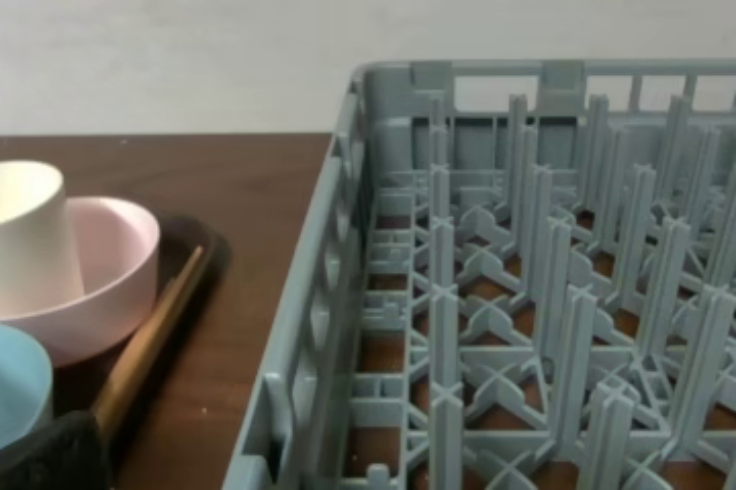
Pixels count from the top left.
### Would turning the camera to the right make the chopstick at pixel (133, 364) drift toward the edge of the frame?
Yes.

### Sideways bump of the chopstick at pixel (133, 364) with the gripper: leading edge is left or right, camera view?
Left.

